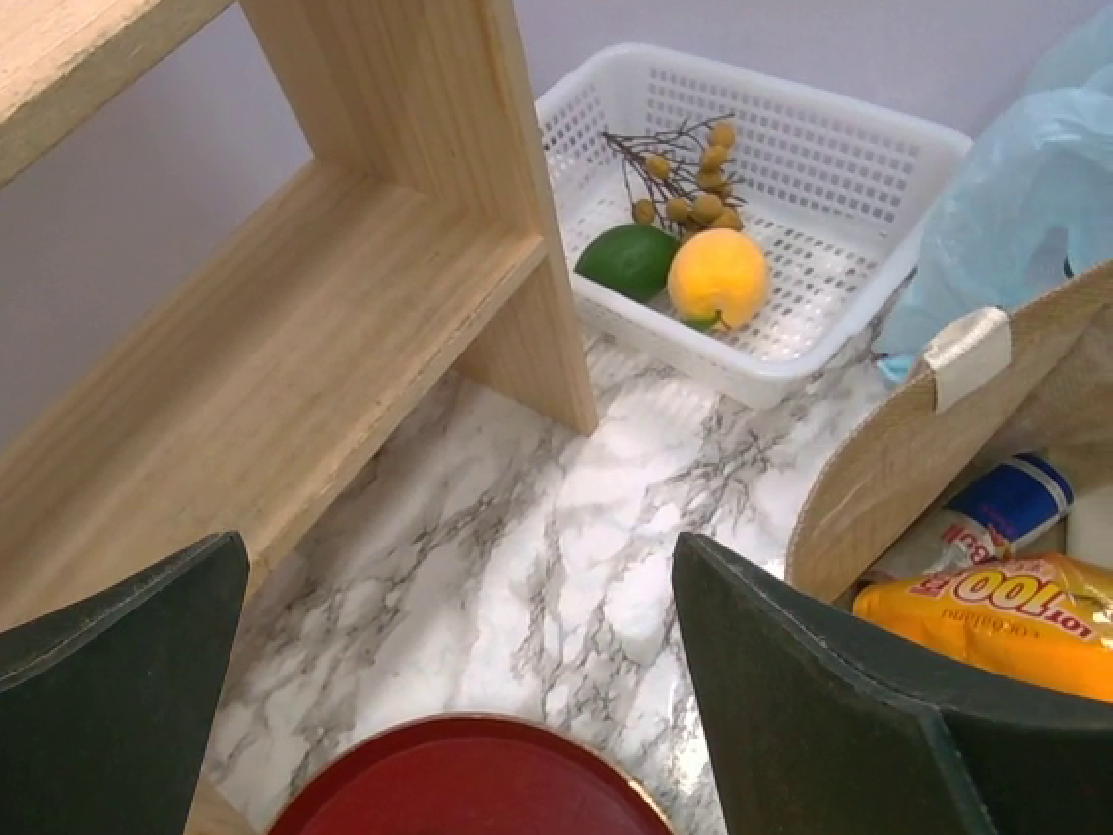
To keep the part of the light-blue plastic bag at <1023, 209> in view, which half of the photo should you cover, the left or right? left
With y pointing up, when moving the mouse from the orange fruit at <721, 280> to the snack packet at <1023, 619>, is the vertical offset positive or negative? negative
Is the x-value of the snack packet at <1023, 619> larger than that of the orange fruit at <721, 280> in the image? yes
Sweeping your eyes across the image from right to left, which do you reach first, the snack packet at <1023, 619> or the orange fruit at <721, 280>? the snack packet
Flicking between left and right images of a stereo camera here, which would appear to jump less: the snack packet at <1023, 619> or the orange fruit at <721, 280>? the orange fruit
